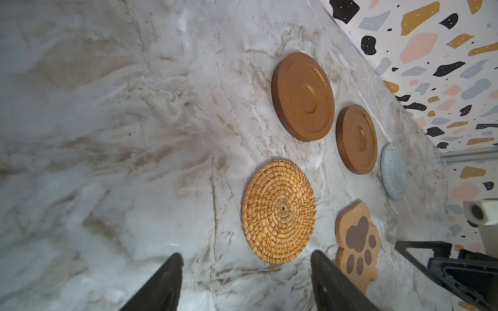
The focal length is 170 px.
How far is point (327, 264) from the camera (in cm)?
8.0
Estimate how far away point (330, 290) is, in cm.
7.3
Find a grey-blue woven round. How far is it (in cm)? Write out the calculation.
Pixel: (394, 172)
Edge pixels: (391, 143), (395, 199)
Span in the image = √((395 − 391)² + (199 − 143)²) = 56 px
Real span ≈ 10.6 cm
Distance from the camera = focal length × real span / span in the image = 170 × 10.6 / 56 = 32.2 cm
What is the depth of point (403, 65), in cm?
38.7
